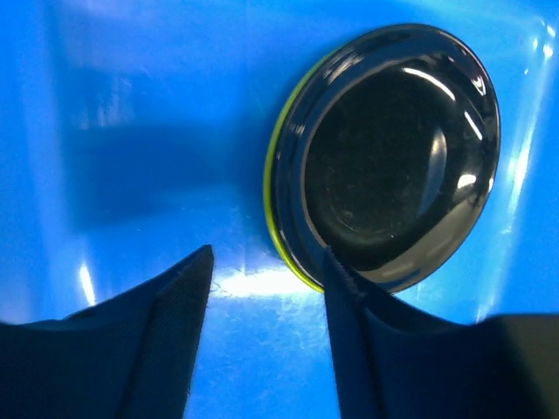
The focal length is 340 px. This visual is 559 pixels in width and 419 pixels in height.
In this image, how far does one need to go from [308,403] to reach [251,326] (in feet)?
0.28

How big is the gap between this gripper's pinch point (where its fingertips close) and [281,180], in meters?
0.04

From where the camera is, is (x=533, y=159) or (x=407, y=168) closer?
(x=407, y=168)

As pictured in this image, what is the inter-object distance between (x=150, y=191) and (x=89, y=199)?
0.99 inches

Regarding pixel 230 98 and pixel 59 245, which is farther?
pixel 230 98

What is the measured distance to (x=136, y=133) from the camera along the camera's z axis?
0.15m

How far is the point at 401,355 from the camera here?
0.05m

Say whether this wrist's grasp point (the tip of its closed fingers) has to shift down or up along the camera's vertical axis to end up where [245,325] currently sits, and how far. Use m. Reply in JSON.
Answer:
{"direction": "down", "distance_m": 0.049}

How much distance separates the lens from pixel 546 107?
244 millimetres

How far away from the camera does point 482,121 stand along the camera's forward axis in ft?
0.62

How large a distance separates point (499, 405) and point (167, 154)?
0.488 ft

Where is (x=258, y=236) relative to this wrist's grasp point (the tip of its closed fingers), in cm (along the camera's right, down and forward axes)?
(-0.6, -0.3, 3.7)

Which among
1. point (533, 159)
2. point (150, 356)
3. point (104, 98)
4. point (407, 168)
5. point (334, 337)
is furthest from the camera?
point (533, 159)

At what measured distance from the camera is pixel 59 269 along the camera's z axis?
0.14m

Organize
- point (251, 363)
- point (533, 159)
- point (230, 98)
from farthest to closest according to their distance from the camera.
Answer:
1. point (533, 159)
2. point (251, 363)
3. point (230, 98)

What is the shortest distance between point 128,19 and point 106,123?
42mm

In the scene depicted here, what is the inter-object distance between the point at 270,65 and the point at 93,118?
8.2cm

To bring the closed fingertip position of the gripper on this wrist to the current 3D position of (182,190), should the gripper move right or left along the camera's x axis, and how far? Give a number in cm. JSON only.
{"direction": "left", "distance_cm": 4.0}

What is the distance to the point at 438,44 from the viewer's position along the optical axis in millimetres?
165

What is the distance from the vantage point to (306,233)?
172mm

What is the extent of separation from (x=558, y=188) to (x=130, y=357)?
0.974ft

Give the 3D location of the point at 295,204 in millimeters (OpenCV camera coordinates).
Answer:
(8, -4, 166)

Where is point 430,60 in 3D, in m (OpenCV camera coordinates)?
(0.074, -0.075, 0.167)

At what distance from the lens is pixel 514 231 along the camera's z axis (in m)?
0.27

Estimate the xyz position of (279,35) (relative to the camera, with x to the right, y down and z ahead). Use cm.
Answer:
(0.0, -8.4, 16.2)

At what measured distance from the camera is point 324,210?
0.570ft

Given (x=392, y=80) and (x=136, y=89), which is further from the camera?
(x=392, y=80)
